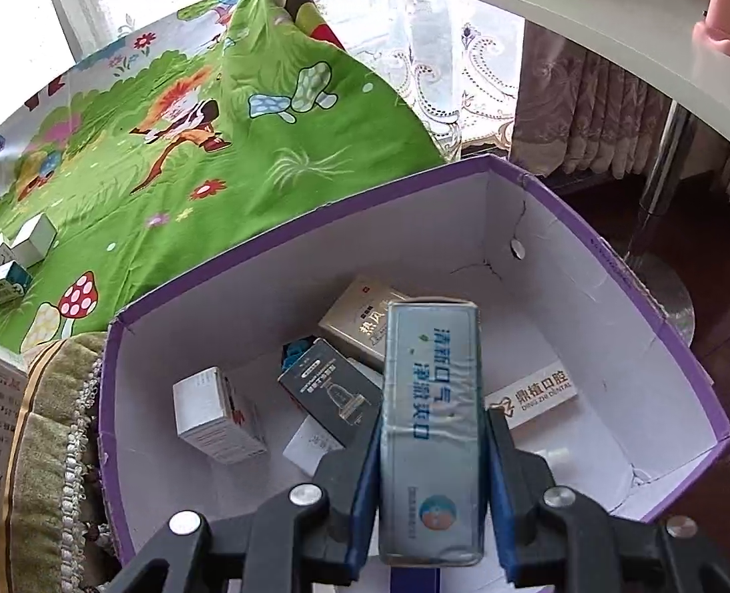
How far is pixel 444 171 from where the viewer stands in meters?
0.268

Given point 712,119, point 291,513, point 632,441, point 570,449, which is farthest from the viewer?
point 570,449

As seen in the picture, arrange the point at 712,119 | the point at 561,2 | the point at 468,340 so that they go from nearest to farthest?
the point at 468,340 → the point at 712,119 → the point at 561,2

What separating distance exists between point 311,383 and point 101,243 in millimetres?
263

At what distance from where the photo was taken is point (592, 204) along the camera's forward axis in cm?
102.9

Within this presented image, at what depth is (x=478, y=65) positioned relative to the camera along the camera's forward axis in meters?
0.830

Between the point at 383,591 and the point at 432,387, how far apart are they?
0.659 ft

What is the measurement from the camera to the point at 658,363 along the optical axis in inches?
6.98

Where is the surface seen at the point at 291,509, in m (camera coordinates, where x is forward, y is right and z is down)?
(0.074, -0.016, 0.042)

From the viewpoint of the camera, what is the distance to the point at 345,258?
29.6cm

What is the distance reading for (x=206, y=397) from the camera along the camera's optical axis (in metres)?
0.248

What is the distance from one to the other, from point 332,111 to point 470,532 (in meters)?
0.343

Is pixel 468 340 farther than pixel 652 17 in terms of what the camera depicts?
No

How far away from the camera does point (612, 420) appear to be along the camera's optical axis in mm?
238

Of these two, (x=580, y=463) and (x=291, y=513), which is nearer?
(x=291, y=513)

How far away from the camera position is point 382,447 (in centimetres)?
9.7

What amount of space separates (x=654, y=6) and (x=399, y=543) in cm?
53.2

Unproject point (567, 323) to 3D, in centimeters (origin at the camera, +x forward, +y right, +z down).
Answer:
(26.4, 14.2, 1.8)

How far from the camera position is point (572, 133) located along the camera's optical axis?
2.908 ft

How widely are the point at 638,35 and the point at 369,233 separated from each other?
263 millimetres

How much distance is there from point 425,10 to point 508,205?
22.35 inches

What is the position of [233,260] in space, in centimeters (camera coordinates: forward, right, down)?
(26.3, -8.8, -2.4)

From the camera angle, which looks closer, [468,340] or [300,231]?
[468,340]
